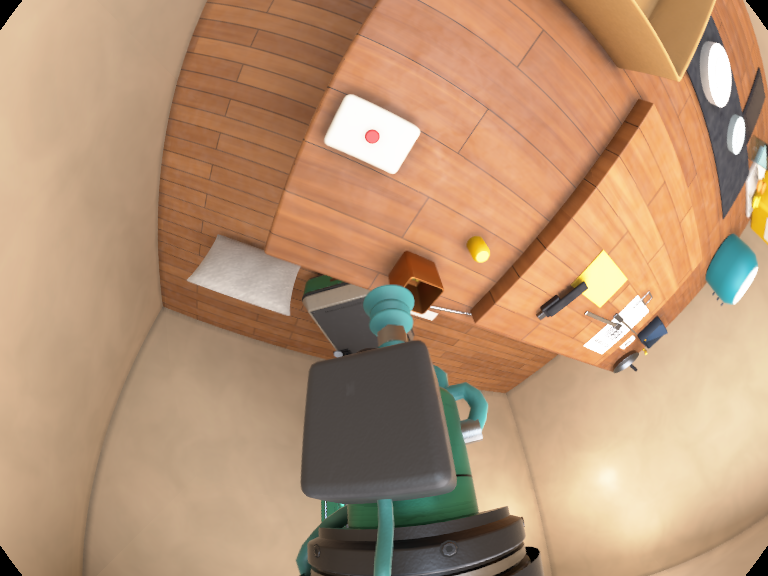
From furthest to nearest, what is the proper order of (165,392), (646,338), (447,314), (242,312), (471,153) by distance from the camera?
(242,312) > (165,392) > (646,338) > (447,314) > (471,153)

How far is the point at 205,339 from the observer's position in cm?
162.6

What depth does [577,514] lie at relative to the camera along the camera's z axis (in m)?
1.417

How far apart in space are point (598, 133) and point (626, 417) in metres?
2.326

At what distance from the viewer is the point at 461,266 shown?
0.612 m

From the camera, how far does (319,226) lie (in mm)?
521

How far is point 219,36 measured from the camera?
64.6 cm

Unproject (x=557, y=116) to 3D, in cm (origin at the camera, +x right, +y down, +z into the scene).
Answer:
(32.6, -32.2, 38.2)

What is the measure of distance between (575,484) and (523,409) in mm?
1023

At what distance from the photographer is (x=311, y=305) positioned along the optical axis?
1340mm

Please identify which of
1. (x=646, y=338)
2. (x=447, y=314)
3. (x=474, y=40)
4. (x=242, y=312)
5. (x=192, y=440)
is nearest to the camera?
(x=474, y=40)

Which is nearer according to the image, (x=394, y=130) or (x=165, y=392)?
(x=394, y=130)

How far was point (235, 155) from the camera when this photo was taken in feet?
3.345

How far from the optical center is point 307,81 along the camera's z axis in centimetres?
85.5

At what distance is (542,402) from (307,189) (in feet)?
9.403

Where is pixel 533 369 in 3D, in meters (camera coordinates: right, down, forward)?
(1.537, 0.838, 2.499)

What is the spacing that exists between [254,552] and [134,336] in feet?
4.591

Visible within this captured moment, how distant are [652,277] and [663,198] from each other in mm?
327

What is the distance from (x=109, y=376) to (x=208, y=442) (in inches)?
26.57

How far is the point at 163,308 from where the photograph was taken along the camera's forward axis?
1.570 metres

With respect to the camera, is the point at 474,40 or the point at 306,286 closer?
the point at 474,40

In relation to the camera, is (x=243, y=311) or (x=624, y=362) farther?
(x=243, y=311)

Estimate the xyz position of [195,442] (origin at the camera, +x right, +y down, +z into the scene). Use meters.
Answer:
(-1.060, 0.869, 1.146)
